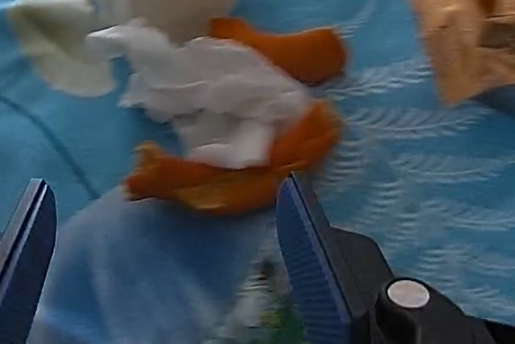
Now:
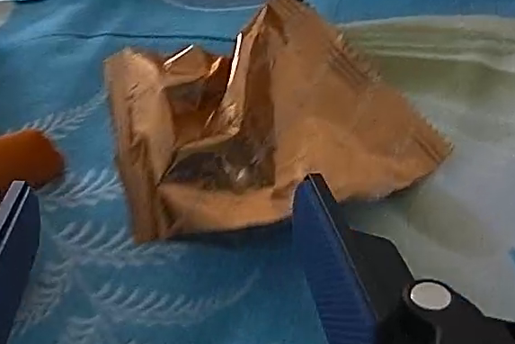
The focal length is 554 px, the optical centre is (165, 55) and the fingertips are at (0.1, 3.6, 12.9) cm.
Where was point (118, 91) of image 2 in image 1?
out of view
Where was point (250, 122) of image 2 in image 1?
out of view
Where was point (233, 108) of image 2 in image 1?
[513, 1]
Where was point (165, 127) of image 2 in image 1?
[473, 6]
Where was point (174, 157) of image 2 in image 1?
[483, 27]
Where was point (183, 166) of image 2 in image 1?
[489, 35]
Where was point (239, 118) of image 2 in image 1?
out of view
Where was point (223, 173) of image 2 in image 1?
out of view
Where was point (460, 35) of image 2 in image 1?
out of view
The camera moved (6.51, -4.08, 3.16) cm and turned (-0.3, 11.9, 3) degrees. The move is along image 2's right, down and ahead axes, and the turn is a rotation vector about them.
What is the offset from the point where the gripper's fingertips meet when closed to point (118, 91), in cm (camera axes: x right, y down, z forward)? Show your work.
Match in image 1: out of view, so can't triangulate
Depth: about 16.9 cm
Right of the camera = (x - centre x) * depth / focal length = (118 - 165) * 16.9 / 554 = -1.4 cm
Down from the camera = (y - centre y) * depth / focal length = (91 - 55) * 16.9 / 554 = 1.1 cm
Offset = (right, down, depth) - fingertips = (-1.4, 1.1, 16.9) - (0.1, 3.6, 12.9) = (-1.5, -2.5, 4.0) cm
Would the fingertips close on that exact spot? no
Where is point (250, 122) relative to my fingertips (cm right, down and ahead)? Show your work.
Match in image 1: out of view, so can't triangulate
Depth: about 15.7 cm
Right of the camera = (x - centre x) * depth / focal length = (250 - 165) * 15.7 / 554 = 2.4 cm
Down from the camera = (y - centre y) * depth / focal length = (122 - 55) * 15.7 / 554 = 1.9 cm
Offset = (right, down, depth) - fingertips = (2.4, 1.9, 15.7) - (0.1, 3.6, 12.9) = (2.3, -1.7, 2.8) cm
Would the fingertips close on that exact spot? no
